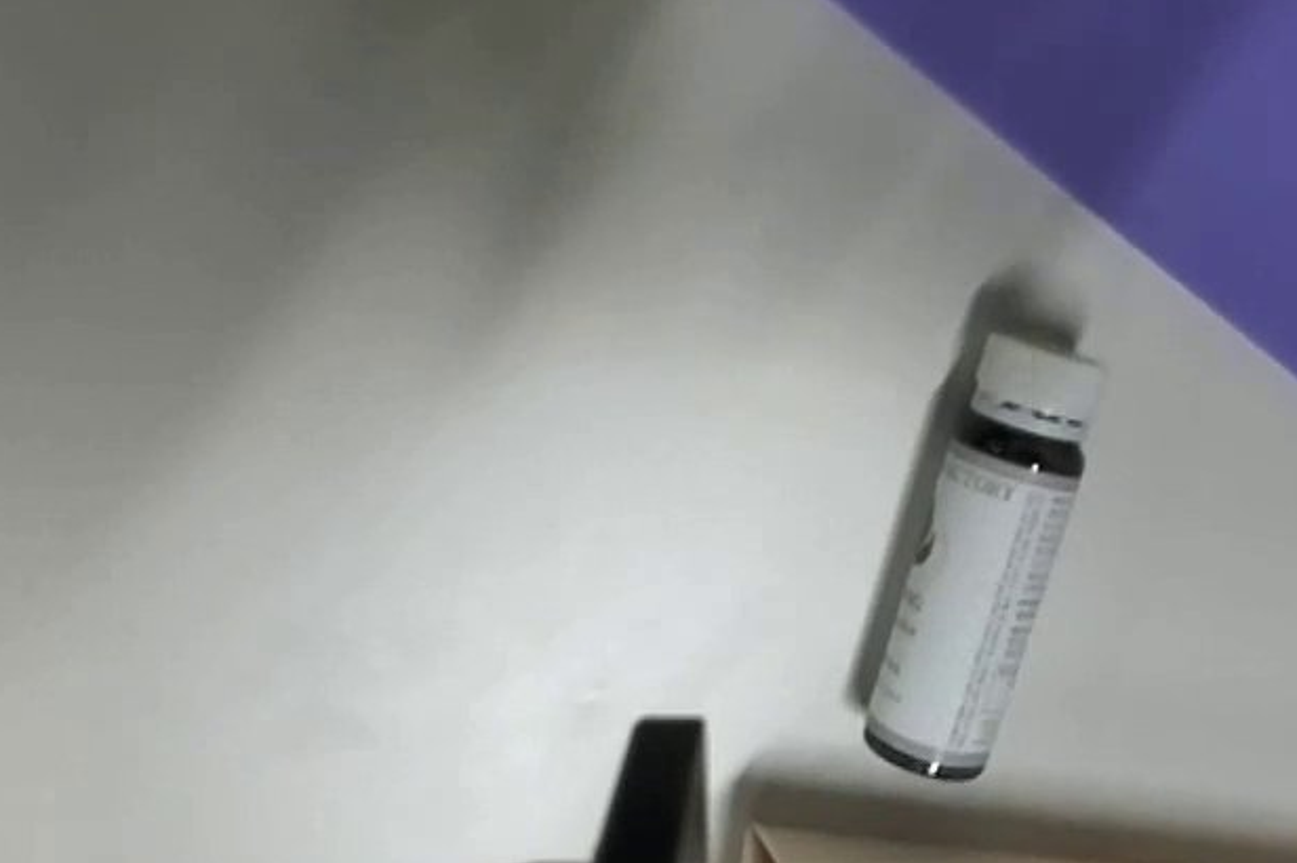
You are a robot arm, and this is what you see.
[INFO] required jaw opening for the small bottle @ (1011, 468): 2cm
[INFO] lens-to-small bottle @ (1011, 468) distance: 26cm
[INFO] length (the small bottle @ (1011, 468)): 8cm
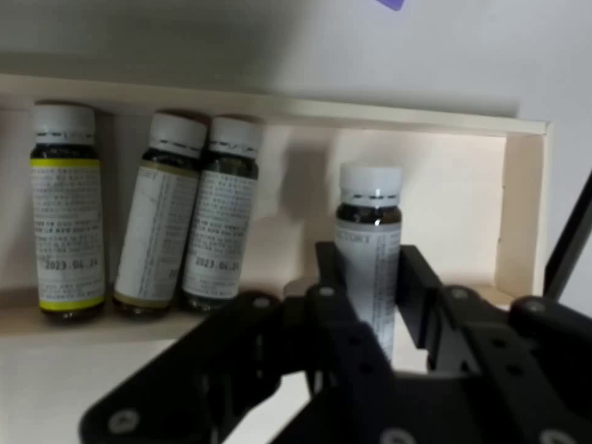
[INFO] lens-to-small bottle @ (168, 179) distance: 17cm
